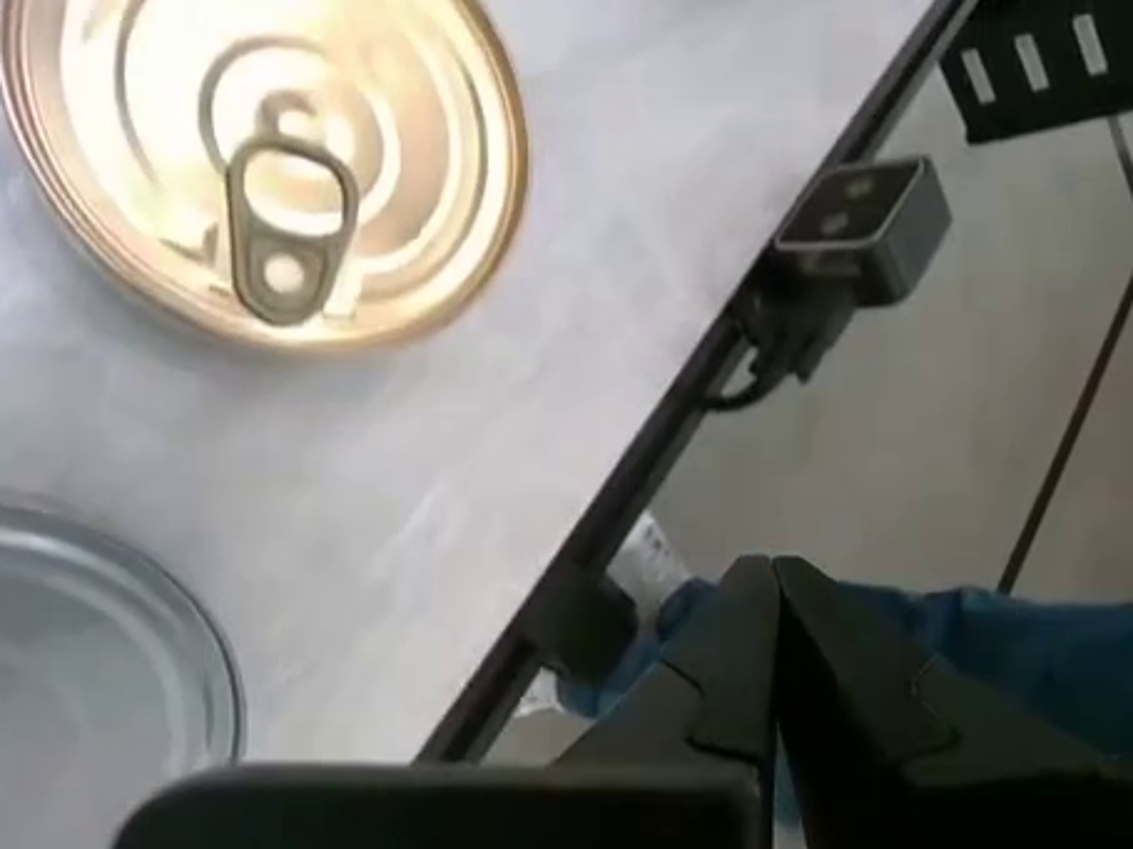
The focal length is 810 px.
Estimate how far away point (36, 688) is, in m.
0.16
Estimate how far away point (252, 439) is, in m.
0.18
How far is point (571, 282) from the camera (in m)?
0.23
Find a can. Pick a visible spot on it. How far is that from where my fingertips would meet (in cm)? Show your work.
Where the fingertips would meet: pixel (761, 597), depth: about 11.0 cm
Can: pixel (272, 140), depth: about 14.1 cm
Ahead = object depth - fingertip depth = 14.1 - 11.0 = 3.1 cm
Right of the fingertips: about -8.3 cm
Down from the fingertips: about -7.5 cm
Total distance = sqrt(ahead^2 + right^2 + down^2) = sqrt(3.1^2 + (-8.3)^2 + (-7.5)^2) = 11.6 cm
